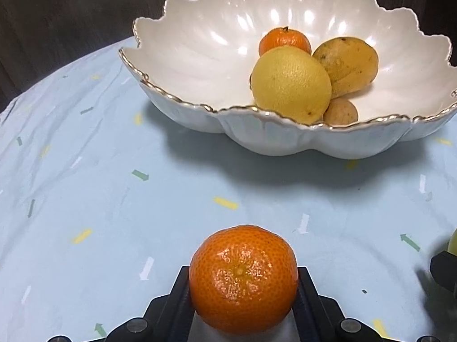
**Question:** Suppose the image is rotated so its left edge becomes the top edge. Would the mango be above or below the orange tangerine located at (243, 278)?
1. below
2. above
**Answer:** 1. below

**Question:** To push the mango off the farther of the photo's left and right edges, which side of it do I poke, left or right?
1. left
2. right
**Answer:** 2. right

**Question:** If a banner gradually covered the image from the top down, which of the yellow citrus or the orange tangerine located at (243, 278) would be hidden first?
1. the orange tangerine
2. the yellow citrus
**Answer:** 2. the yellow citrus

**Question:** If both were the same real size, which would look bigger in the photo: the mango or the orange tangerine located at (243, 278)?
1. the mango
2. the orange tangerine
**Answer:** 2. the orange tangerine

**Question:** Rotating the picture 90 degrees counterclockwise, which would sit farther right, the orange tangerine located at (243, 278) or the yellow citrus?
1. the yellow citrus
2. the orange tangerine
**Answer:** 2. the orange tangerine

